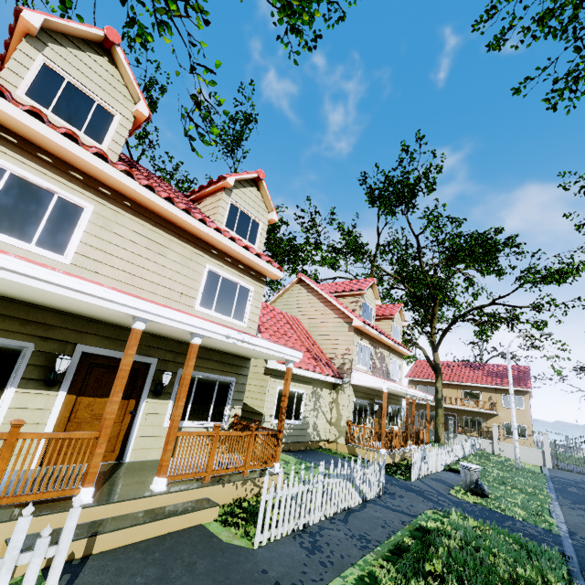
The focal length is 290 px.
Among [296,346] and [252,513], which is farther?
[296,346]

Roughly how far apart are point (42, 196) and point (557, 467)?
35.8m

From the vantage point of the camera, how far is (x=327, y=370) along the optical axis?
14258 mm

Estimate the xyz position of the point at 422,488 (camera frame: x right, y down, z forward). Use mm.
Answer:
(4464, 6719, 10023)

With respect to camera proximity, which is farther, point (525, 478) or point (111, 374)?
point (525, 478)

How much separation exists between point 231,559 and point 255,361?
8.08 m

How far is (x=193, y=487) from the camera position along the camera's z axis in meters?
5.52

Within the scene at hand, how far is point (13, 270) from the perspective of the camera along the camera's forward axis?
375 centimetres

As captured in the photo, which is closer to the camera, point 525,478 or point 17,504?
point 17,504

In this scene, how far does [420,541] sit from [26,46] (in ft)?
41.1

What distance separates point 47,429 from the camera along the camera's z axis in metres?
5.42

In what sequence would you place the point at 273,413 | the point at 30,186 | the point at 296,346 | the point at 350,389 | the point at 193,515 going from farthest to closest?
1. the point at 350,389
2. the point at 296,346
3. the point at 273,413
4. the point at 30,186
5. the point at 193,515

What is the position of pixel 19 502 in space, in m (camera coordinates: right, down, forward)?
(-3.53, 2.71, 3.78)

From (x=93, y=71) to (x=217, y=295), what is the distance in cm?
593

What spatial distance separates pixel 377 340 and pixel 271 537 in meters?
14.2

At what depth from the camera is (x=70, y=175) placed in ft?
19.9

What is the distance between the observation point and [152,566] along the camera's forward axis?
3869 mm

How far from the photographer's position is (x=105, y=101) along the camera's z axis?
6.70 m

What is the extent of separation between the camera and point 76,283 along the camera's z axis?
14.0ft

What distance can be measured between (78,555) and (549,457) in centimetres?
3092

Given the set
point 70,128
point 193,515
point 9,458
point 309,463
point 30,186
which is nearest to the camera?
point 9,458

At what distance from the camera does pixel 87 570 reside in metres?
3.57

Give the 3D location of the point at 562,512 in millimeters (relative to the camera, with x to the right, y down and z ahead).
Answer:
(9610, 7821, 10406)
